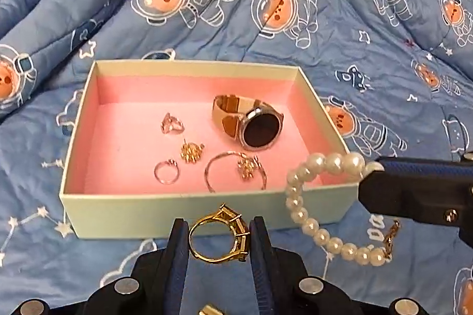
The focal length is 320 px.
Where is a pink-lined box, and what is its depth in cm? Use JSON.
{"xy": [96, 178], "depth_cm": 22.9}
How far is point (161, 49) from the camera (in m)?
0.335
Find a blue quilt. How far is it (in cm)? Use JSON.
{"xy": [426, 40], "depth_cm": 44.8}
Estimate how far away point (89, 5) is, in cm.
27.8
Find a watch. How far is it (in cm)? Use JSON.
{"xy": [251, 122], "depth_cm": 25.7}
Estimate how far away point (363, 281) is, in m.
0.197
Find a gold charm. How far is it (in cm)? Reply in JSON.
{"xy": [191, 152], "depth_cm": 25.9}
